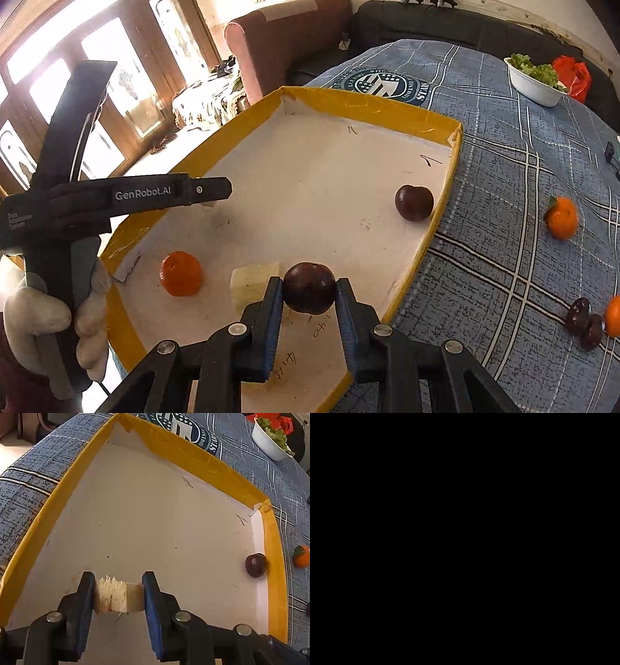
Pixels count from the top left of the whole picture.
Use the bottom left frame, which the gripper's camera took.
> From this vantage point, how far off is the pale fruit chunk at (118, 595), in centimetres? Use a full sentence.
The pale fruit chunk at (118, 595) lies at roughly 10.5 cm from the camera.
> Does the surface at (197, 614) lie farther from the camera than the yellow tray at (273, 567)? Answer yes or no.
No.
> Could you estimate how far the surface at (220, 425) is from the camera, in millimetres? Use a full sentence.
The surface at (220, 425) has a depth from the camera of 400 mm.
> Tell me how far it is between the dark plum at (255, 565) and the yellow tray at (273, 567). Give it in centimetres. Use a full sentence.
A straight line from the dark plum at (255, 565) to the yellow tray at (273, 567) would be 2.8 cm long.
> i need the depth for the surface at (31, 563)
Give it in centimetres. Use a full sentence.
The surface at (31, 563) lies at roughly 11.1 cm from the camera.
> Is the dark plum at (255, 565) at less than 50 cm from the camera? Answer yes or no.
Yes.
